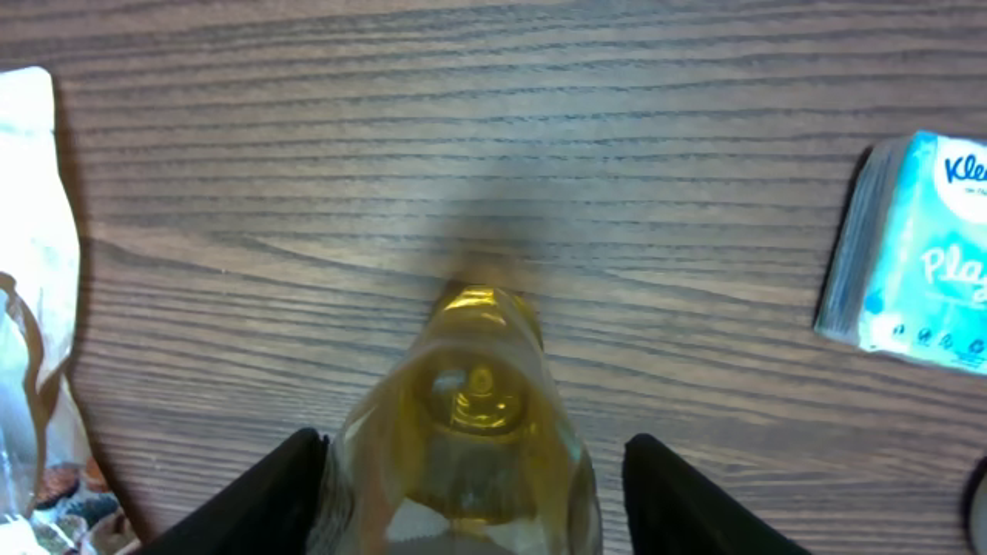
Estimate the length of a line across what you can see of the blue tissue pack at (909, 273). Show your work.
Actual size ≈ 7.5 cm
Edge pixels: (898, 357), (929, 133)
Size in pixels = sqrt((929 - 898)^2 + (357 - 133)^2) = 226 px
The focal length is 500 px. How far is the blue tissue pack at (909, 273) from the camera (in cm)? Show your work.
Depth = focal length * actual size / size in pixels = 500 * 7.5 / 226 = 16.6 cm
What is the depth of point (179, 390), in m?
0.20
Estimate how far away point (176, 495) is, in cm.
20.4
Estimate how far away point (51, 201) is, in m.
0.19
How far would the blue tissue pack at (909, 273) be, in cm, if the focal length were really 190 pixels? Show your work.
Depth = focal length * actual size / size in pixels = 190 * 7.5 / 226 = 6.3 cm
